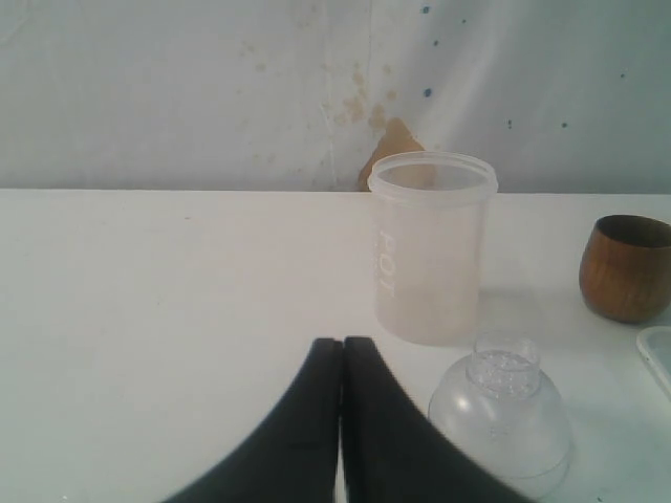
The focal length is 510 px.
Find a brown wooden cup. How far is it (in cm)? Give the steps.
Pixel: (627, 268)
Edges: (624, 215), (624, 323)
Size in the image = 323 - 215 = 108 px
Physical size ≈ 9.1 cm
Depth = focal length · physical size / size in the image = 510 · 9.1 / 108 = 43.0 cm
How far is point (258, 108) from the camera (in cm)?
68.9
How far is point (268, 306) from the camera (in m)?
0.47
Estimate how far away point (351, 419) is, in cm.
9.2
